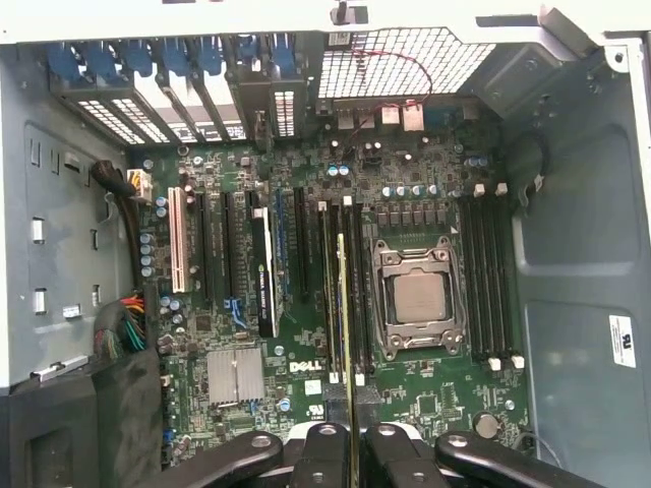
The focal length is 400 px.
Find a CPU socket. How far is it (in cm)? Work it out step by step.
Location: (417, 297)
Edges: (414, 249), (422, 346)
Size in pixels = √((422 - 414)² + (346 - 249)²) = 97 px
Actual size ≈ 8.3 cm
Depth = focal length × actual size / size in pixels = 400 × 8.3 / 97 = 34.2 cm
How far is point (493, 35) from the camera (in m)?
0.22
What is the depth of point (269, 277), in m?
0.27
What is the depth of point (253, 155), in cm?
34.7
